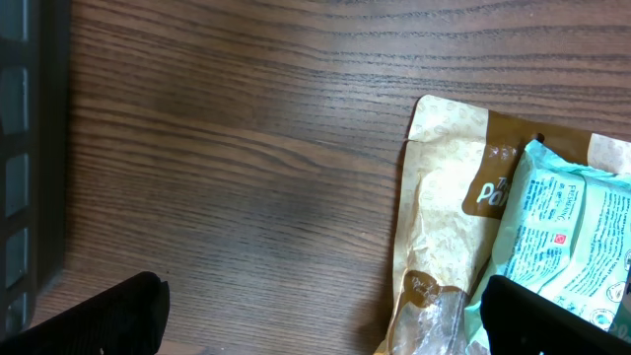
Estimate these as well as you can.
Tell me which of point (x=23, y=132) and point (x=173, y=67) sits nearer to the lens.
point (x=23, y=132)
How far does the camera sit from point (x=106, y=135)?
7.2 inches
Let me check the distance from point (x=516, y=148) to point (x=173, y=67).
8.0 inches
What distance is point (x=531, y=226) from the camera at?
6.9 inches
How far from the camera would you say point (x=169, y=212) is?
7.8 inches
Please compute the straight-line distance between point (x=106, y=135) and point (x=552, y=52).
10.3 inches
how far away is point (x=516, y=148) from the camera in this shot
7.5 inches
